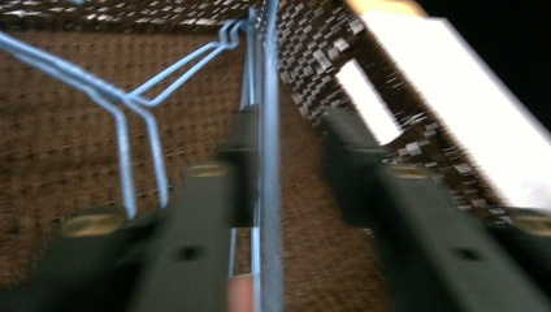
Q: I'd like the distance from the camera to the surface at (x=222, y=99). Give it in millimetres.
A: Looking through the camera, the surface at (x=222, y=99) is about 273 mm away.
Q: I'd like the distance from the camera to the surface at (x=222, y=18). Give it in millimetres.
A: Looking through the camera, the surface at (x=222, y=18) is about 319 mm away.
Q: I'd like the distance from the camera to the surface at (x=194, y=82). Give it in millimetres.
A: Looking through the camera, the surface at (x=194, y=82) is about 270 mm away.
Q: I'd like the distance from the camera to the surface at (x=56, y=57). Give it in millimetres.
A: Looking through the camera, the surface at (x=56, y=57) is about 227 mm away.
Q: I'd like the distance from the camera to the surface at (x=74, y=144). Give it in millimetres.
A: Looking through the camera, the surface at (x=74, y=144) is about 198 mm away.
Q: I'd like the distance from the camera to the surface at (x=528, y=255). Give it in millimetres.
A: Looking through the camera, the surface at (x=528, y=255) is about 56 mm away.
